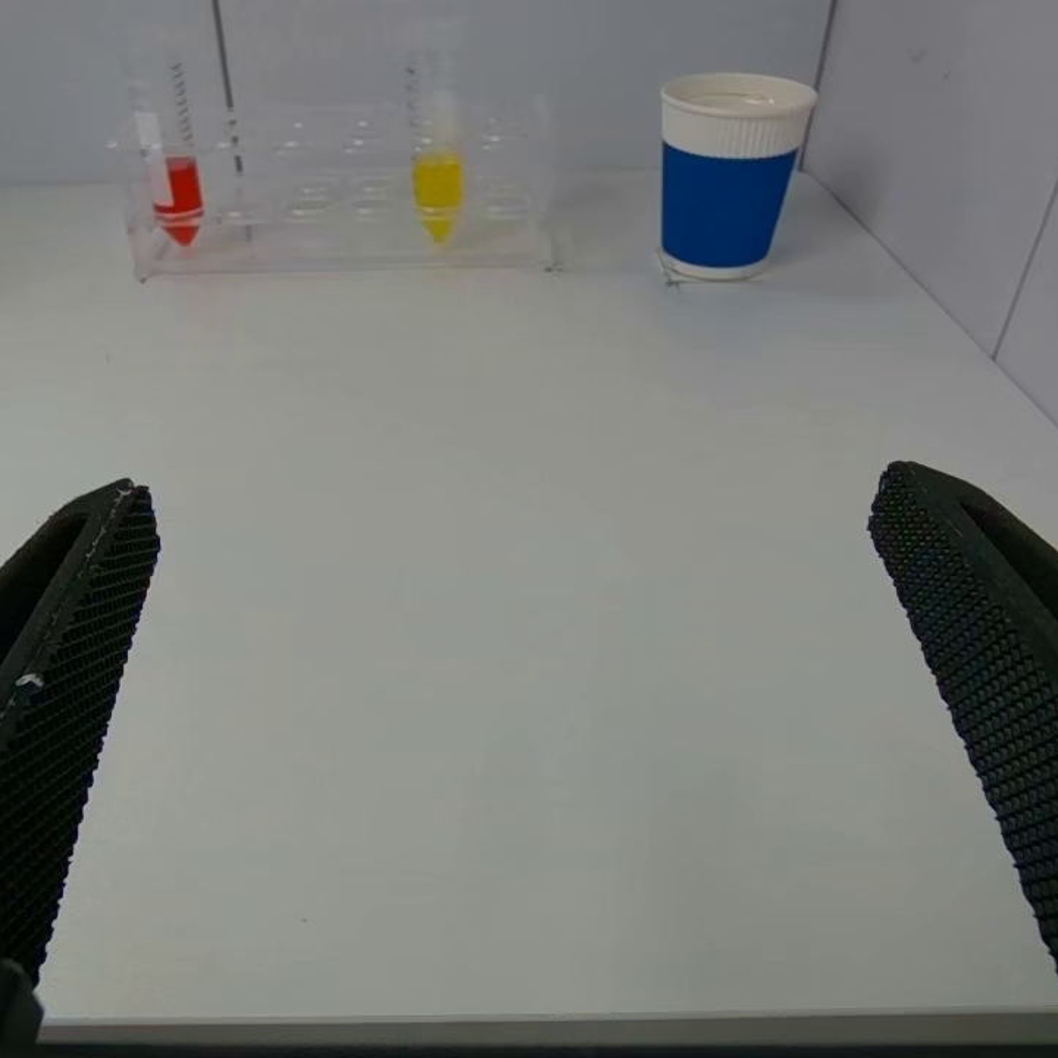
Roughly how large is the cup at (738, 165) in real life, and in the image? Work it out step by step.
Real size ≈ 11.0 cm
Opposite edges: (737, 278), (739, 74)
Size in the image = √((739 − 737)² + (278 − 74)²) = 204 px
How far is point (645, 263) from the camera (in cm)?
54.4
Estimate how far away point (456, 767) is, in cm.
26.9
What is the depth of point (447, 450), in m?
0.397
